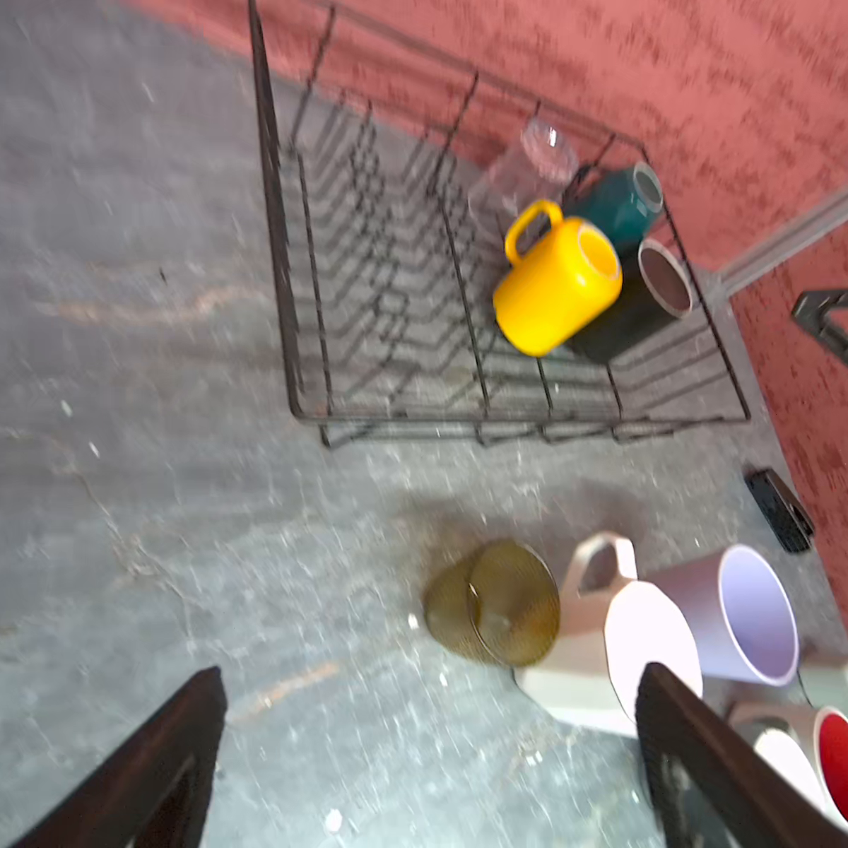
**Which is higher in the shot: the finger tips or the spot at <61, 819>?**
the finger tips

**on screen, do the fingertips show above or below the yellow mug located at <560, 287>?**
below

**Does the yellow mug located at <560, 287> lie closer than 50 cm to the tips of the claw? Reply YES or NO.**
YES

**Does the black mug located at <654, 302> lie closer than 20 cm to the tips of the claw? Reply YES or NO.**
NO

